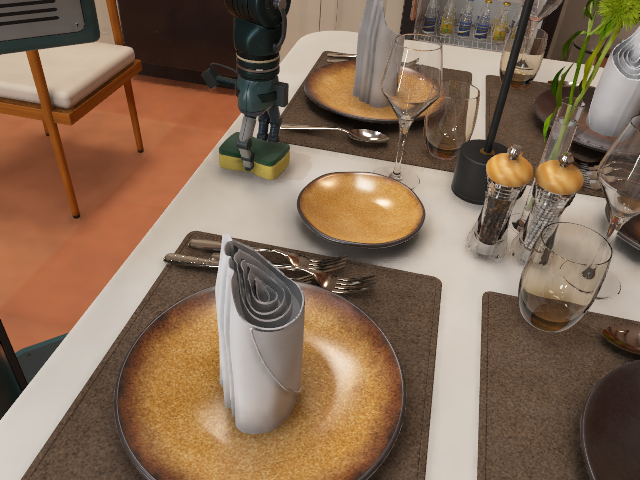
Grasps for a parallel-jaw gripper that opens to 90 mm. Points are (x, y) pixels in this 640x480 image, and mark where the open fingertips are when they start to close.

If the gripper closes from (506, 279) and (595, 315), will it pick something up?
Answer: No

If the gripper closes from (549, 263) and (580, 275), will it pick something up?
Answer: No

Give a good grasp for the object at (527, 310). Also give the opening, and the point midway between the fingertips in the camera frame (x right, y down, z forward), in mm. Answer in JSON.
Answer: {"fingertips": [[519, 259], [603, 294]], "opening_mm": 88, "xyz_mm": [248, 38, 588]}

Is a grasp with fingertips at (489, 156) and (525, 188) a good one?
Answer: Yes

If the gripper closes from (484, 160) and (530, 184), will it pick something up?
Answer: Yes

